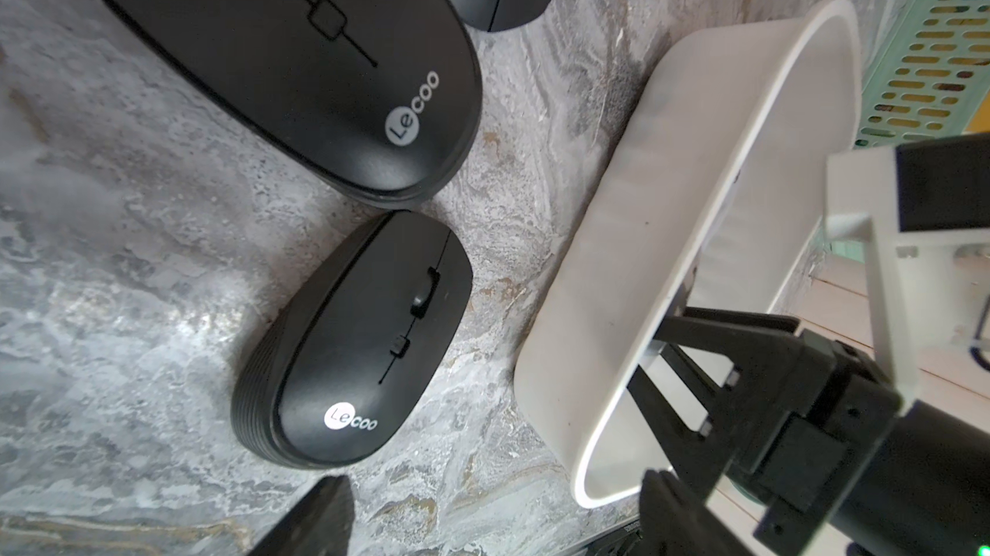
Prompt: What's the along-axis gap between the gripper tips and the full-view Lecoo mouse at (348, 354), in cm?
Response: about 3.6 cm

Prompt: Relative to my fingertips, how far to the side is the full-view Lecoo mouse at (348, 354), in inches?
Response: left by 1.8 in

